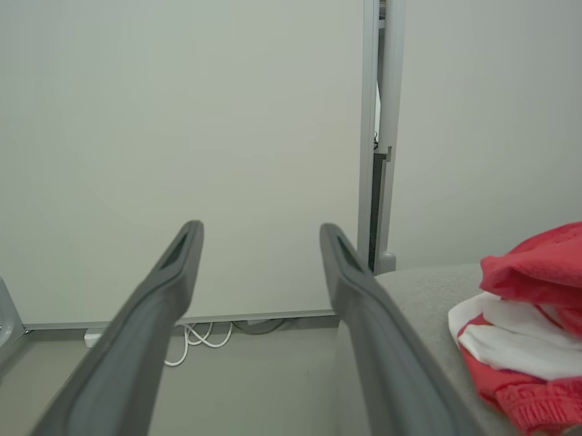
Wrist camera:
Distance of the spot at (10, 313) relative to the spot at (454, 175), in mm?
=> It's about 1204 mm.
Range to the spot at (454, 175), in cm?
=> It's roughly 69.9 cm from the lens.
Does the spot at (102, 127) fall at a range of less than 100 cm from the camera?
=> yep
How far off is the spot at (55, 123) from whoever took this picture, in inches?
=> About 23.1 in.
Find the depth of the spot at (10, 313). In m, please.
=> That's 0.735 m.
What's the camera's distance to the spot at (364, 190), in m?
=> I'd say 0.698 m.
